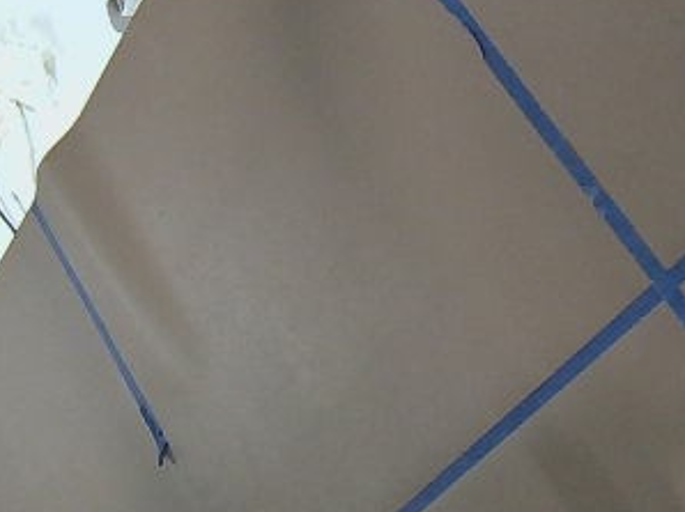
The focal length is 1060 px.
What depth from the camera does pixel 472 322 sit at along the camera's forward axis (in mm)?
600

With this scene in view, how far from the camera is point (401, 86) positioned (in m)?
0.625

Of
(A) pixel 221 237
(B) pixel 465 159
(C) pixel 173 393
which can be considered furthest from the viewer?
(C) pixel 173 393

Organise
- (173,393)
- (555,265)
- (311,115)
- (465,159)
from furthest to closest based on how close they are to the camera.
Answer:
1. (173,393)
2. (311,115)
3. (465,159)
4. (555,265)

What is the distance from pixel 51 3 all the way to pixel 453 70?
1.868 ft

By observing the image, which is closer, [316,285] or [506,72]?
[506,72]

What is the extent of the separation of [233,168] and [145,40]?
0.406ft

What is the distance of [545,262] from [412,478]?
0.167m

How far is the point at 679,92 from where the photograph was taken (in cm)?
50.4

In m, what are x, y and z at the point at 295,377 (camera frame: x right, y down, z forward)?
(-0.031, 0.081, 0.706)

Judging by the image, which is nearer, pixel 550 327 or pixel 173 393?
pixel 550 327

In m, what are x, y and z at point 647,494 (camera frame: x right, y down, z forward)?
(0.157, 0.123, 0.527)

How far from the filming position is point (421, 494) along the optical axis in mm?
637

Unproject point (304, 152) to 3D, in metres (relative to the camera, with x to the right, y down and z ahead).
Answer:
(-0.023, -0.064, 0.685)

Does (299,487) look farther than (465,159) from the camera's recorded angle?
Yes

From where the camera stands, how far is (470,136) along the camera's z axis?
59.3 cm

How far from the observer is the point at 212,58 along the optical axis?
73.9cm

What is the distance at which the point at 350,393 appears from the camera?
0.673 metres

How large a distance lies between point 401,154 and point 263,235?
132 mm

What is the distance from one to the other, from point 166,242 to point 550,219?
0.329 meters

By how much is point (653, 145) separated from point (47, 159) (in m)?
0.533

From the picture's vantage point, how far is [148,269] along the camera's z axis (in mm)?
807

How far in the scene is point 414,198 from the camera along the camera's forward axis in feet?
2.047
